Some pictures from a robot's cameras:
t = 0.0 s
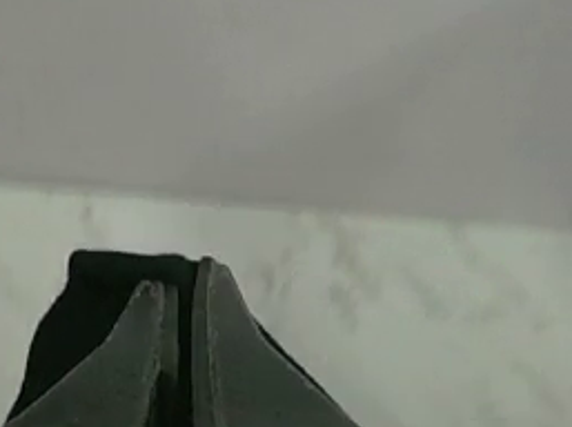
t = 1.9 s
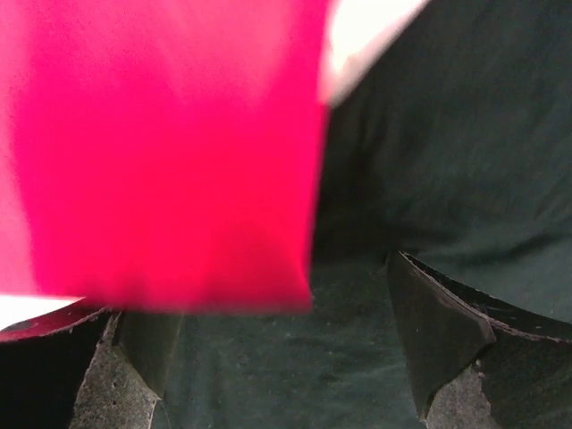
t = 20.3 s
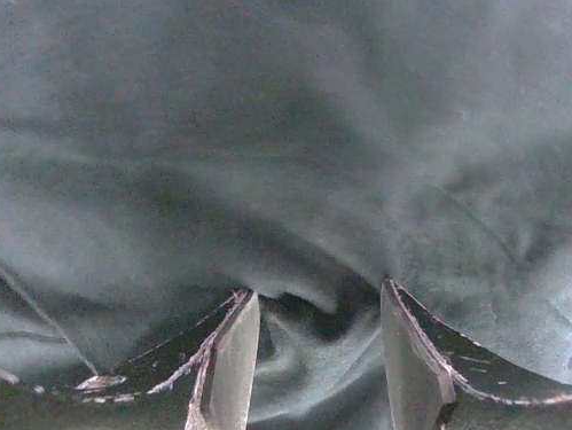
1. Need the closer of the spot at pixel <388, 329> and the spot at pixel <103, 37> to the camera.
the spot at pixel <103, 37>
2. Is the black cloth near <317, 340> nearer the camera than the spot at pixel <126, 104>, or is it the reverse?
the spot at pixel <126, 104>
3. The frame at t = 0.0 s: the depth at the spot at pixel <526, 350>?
approximately 36.8 inches
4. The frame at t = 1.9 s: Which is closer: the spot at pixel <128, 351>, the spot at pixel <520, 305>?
the spot at pixel <128, 351>
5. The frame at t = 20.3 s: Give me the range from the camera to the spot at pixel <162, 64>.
approximately 4.2 inches
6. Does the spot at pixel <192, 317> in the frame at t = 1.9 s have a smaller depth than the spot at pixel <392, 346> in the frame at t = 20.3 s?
no
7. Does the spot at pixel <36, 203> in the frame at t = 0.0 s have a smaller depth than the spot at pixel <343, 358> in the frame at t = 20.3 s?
no
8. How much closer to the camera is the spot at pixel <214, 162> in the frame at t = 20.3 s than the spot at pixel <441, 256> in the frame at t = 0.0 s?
33.0 inches
